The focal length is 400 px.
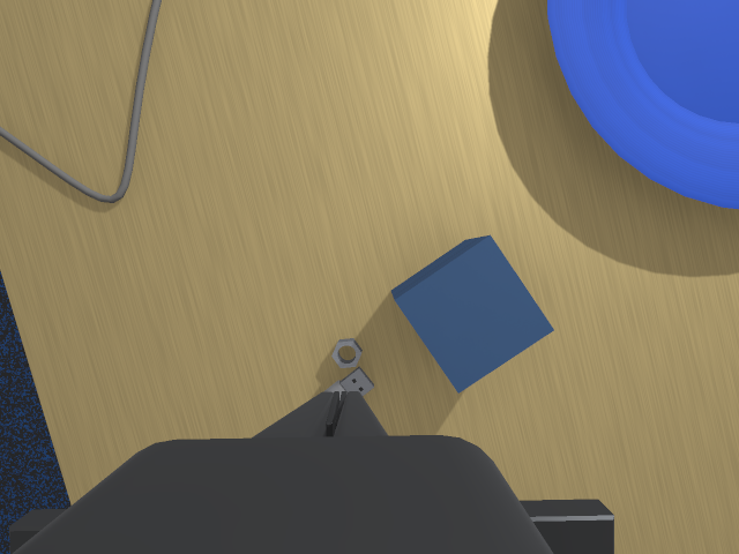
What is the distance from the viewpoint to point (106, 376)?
0.676 ft

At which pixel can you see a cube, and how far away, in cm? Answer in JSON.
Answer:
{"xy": [471, 311], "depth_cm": 15.6}

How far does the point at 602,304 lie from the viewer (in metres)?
0.199

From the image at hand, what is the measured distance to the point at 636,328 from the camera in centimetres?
19.9

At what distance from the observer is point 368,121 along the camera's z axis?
0.645ft

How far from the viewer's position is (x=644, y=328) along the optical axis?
0.199m

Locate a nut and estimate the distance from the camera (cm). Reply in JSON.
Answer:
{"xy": [341, 359], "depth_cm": 20.0}

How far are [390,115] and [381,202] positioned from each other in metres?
0.042

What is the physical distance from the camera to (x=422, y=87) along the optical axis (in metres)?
0.195

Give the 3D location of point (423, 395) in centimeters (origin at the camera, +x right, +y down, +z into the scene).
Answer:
(2.7, 5.9, 20.3)

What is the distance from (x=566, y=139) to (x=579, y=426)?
142 mm

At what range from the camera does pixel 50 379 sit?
0.678ft

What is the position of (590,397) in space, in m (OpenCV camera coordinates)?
(0.110, 0.060, 0.201)

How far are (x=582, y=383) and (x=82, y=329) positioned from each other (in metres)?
0.253

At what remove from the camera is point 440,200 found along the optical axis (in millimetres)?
198

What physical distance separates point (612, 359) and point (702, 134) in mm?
112
